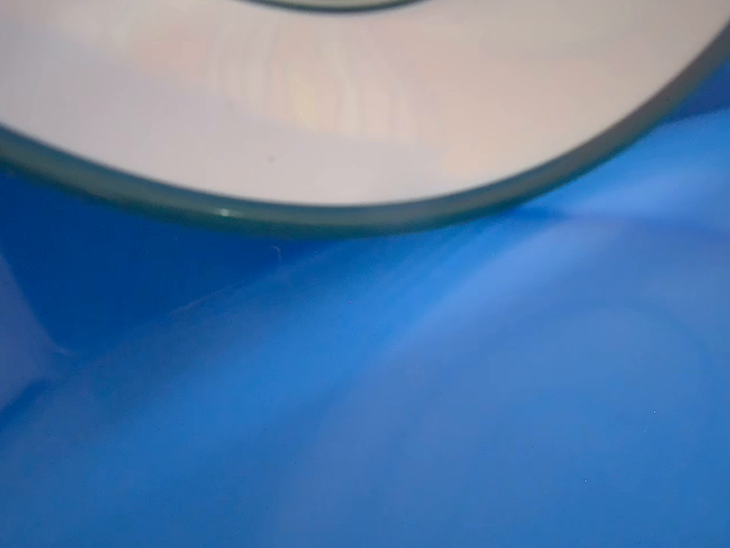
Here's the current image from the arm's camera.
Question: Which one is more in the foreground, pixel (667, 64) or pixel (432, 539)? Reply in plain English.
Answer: Checking pixel (667, 64) against pixel (432, 539), the one with less depth is pixel (667, 64).

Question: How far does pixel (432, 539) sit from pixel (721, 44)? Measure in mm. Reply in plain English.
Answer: A straight line from pixel (721, 44) to pixel (432, 539) would be 115 mm long.

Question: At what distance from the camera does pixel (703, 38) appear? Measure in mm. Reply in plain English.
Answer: The camera is separated from pixel (703, 38) by 77 mm.

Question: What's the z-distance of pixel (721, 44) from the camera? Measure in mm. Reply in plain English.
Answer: Pixel (721, 44) has a depth from the camera of 77 mm.

